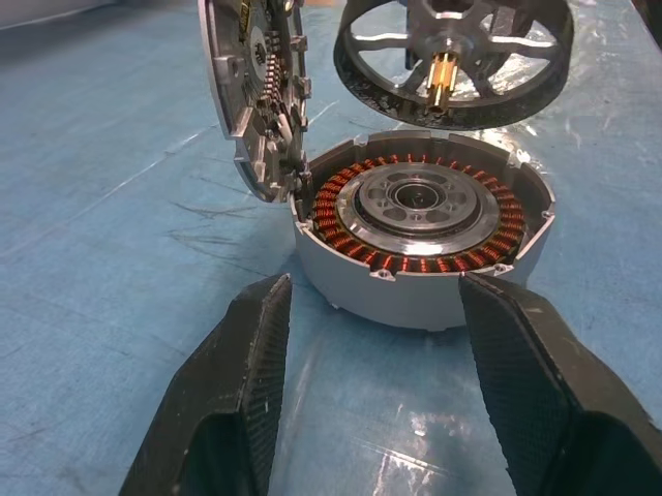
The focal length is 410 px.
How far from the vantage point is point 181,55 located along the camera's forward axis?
396 millimetres

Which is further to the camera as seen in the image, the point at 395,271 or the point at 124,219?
the point at 124,219

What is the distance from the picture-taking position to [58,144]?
0.263 meters

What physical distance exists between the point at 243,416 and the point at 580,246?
16.4 centimetres

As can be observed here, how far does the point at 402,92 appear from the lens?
15.3 cm

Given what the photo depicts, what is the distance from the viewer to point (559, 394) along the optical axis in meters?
0.062

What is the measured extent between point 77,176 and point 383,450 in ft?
0.728

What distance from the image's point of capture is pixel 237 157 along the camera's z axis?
0.101m

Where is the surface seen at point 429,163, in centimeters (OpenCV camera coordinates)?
(4.1, -3.6, 17.1)

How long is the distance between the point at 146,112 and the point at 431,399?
279mm

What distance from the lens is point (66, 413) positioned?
0.125m

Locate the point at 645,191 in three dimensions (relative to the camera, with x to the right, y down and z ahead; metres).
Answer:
(0.155, -0.029, 0.199)

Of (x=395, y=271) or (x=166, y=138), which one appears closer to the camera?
(x=395, y=271)

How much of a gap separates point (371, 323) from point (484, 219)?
2.12 inches

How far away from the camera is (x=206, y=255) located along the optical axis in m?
0.176

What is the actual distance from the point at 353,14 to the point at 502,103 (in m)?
0.061

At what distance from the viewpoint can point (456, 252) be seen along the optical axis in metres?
0.132

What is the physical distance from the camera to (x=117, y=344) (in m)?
0.144

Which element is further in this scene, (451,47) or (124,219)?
(124,219)

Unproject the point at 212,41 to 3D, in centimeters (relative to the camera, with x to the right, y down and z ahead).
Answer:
(-2.5, -4.4, 8.6)

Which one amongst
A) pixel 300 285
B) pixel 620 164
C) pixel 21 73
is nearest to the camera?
pixel 300 285

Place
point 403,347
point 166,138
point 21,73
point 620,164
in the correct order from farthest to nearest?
point 21,73 → point 166,138 → point 620,164 → point 403,347

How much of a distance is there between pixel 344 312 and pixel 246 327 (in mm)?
78
